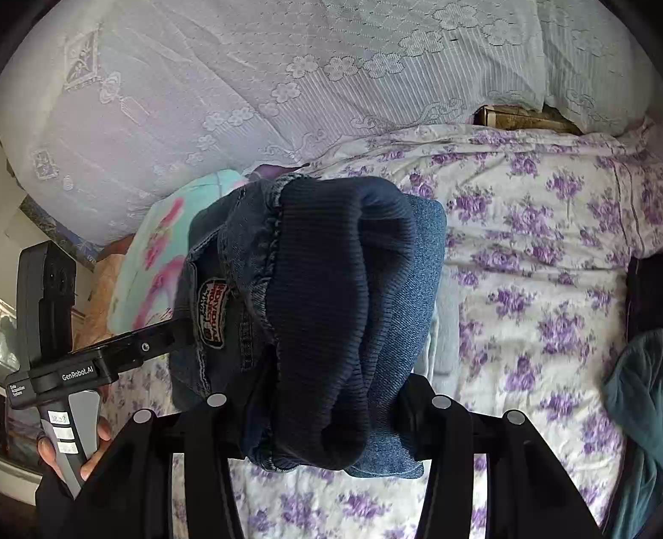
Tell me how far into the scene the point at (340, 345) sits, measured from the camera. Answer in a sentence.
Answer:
The camera is separated from the point at (340, 345) by 7.7 centimetres.
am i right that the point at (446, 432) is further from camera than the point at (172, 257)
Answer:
No
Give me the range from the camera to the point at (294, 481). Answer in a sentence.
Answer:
The point at (294, 481) appears at a camera distance of 27.7 centimetres.
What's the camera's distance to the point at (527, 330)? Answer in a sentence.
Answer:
The point at (527, 330) has a depth from the camera of 26.4 centimetres.
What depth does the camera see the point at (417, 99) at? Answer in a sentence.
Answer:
In camera coordinates, the point at (417, 99) has a depth of 26.1 centimetres.
